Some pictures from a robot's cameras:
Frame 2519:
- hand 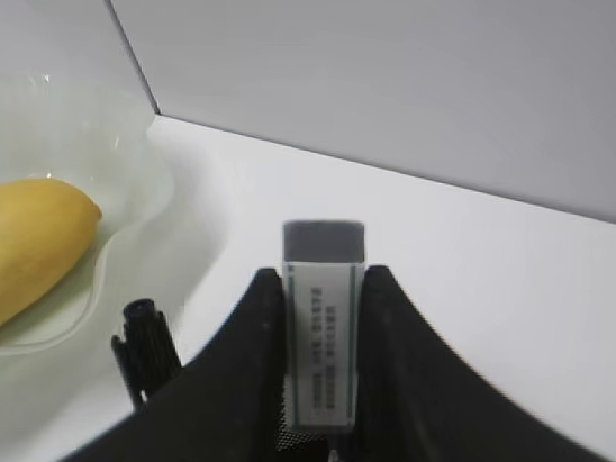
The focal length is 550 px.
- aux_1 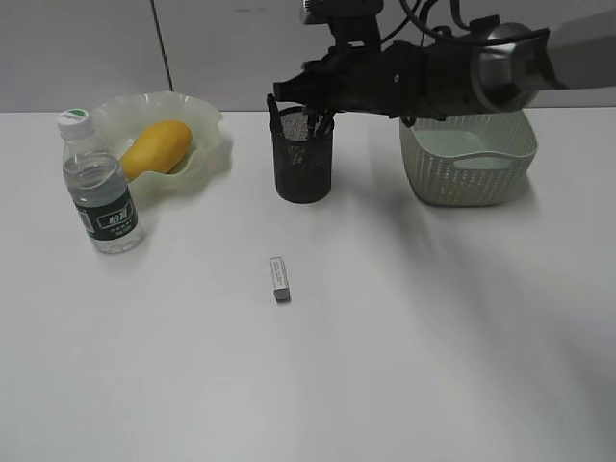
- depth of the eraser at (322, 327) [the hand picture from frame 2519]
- Looks like 11.0 cm.
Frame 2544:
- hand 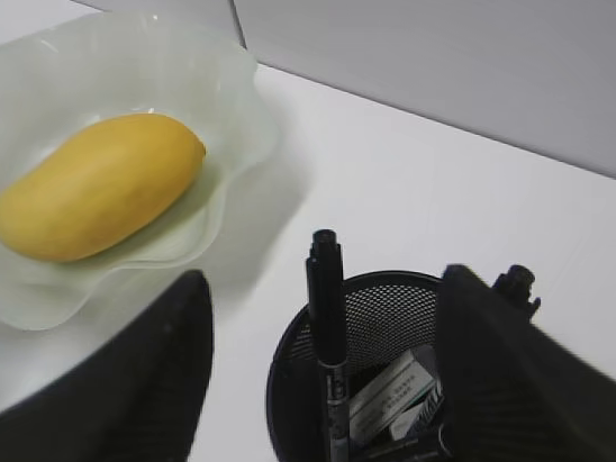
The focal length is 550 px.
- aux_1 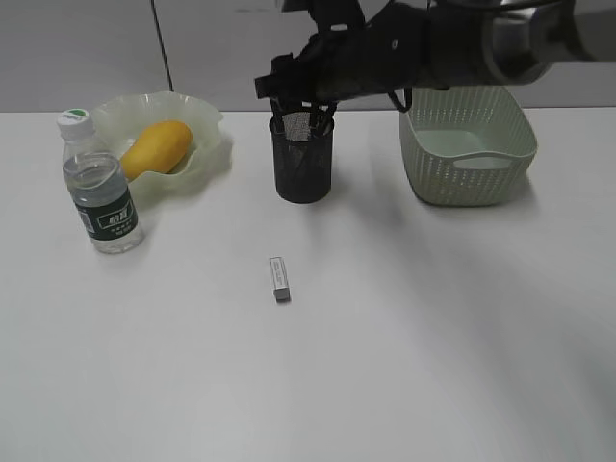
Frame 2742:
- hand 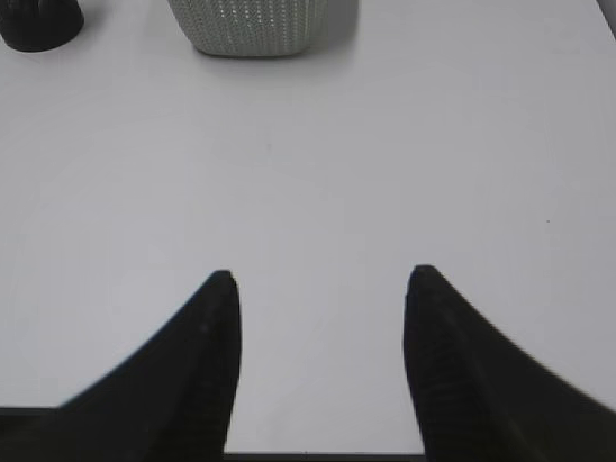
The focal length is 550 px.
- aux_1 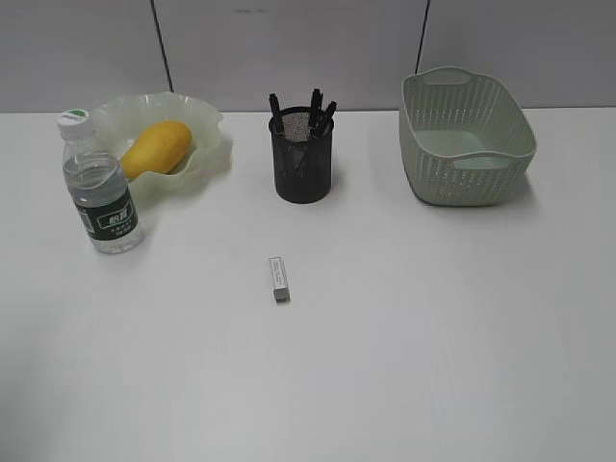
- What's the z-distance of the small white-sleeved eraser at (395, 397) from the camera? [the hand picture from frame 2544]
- Approximately 21.7 cm.
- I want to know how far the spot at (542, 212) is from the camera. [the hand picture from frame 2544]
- It's roughly 29.6 cm from the lens.
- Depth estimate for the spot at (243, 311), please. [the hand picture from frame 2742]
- Depth: 35.5 cm.
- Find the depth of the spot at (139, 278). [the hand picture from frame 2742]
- The spot at (139, 278) sits about 37.5 cm away.
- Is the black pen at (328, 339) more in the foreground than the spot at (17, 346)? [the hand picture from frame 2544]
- Yes.
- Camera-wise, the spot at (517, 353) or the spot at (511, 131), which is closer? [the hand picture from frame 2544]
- The spot at (517, 353) is closer.
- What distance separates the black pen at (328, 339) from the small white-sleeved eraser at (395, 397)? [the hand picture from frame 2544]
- roughly 8.0 cm
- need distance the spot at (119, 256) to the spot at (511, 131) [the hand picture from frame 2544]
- They're about 23.7 cm apart.
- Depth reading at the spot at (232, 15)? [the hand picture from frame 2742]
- Around 46.0 cm.
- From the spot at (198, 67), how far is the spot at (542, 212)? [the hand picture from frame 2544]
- Best guess: 22.3 cm.
